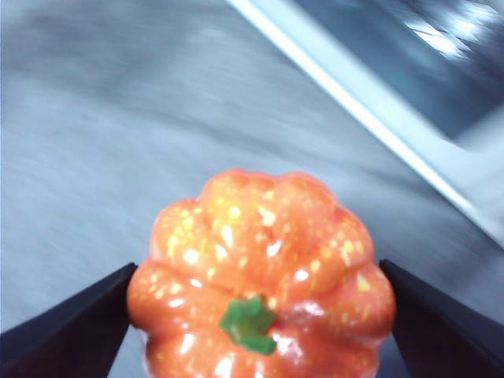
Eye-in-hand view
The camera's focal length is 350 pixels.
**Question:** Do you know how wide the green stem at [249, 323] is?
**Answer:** 0.013 m

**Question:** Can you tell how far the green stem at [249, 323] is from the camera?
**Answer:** 0.091 m

